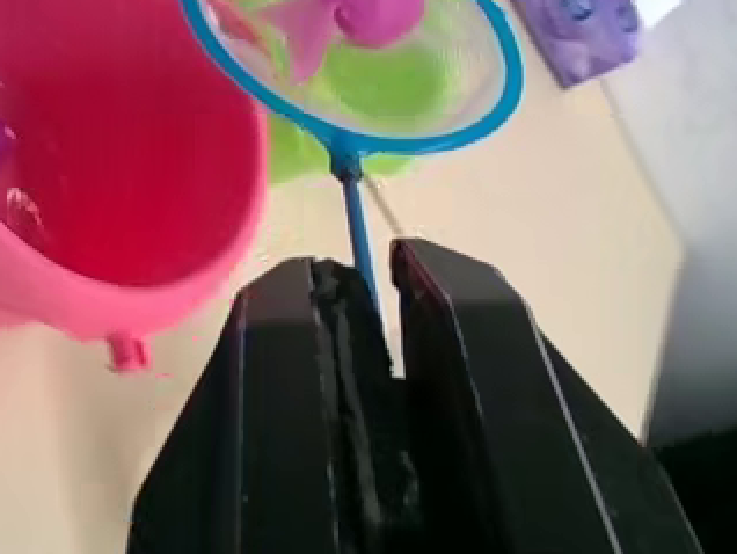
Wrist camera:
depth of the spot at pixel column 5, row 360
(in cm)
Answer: 24.2 centimeters.
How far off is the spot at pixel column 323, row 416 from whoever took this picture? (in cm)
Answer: 6.6 centimeters.
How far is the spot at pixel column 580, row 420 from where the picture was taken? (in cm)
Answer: 6.8 centimeters.
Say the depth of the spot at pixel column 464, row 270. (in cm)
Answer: 8.4 centimeters.
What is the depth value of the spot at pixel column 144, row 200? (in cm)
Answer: 24.3 centimeters.
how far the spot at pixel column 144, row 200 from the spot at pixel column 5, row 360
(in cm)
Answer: 5.8 centimeters.
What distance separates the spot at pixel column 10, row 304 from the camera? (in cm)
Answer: 17.5 centimeters.
